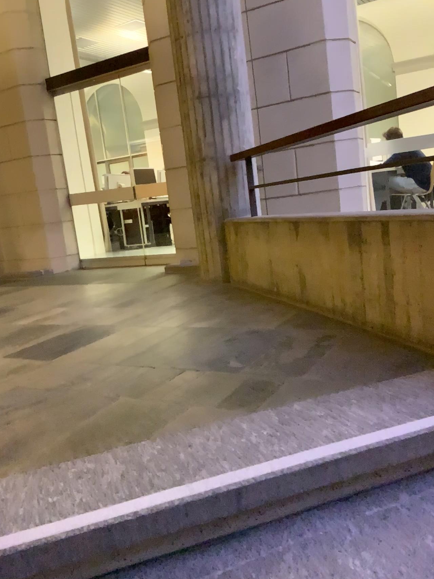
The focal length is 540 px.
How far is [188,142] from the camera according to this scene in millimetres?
4053

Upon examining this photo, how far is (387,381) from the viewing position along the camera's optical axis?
5.93ft

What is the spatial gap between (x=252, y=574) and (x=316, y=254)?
1.83 metres

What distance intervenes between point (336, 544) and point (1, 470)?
899 mm

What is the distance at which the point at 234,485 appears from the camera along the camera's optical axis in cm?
130

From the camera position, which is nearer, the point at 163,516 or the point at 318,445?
the point at 163,516

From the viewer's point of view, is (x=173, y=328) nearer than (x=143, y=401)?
No

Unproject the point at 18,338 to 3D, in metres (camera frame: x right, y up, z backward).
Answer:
(-1.13, -0.28, -3.07)

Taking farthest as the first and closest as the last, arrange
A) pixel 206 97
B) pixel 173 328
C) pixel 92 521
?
pixel 206 97 → pixel 173 328 → pixel 92 521

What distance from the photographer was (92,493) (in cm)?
131

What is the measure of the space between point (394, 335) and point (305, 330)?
435 mm

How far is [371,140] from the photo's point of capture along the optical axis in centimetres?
493

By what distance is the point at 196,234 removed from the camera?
428 centimetres

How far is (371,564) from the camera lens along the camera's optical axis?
119 cm

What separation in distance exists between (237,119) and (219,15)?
717 mm

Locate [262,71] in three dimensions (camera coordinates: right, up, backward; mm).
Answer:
(385, 1837, -4533)

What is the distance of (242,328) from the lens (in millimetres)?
2715

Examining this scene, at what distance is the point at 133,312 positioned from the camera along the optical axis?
338cm

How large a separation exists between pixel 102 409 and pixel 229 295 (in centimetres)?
185

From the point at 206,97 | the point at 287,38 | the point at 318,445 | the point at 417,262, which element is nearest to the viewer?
the point at 318,445

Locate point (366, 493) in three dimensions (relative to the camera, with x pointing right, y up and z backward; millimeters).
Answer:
(394, -536, -1441)

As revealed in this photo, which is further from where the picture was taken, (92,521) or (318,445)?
(318,445)

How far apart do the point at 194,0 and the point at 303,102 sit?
3.95 feet
